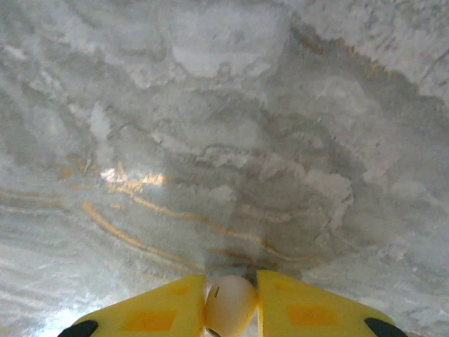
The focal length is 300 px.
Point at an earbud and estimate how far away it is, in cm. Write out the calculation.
Location: (232, 298)
Edge pixels: (207, 297), (250, 319)
Span in pixels = sqrt((250 - 207)^2 + (319 - 297)^2) = 48 px
True span ≈ 1.3 cm
Depth = focal length * true span / span in pixels = 300 * 1.3 / 48 = 8.1 cm
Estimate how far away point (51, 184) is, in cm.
8.7
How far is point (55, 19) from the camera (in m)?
0.065
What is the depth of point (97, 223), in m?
0.092
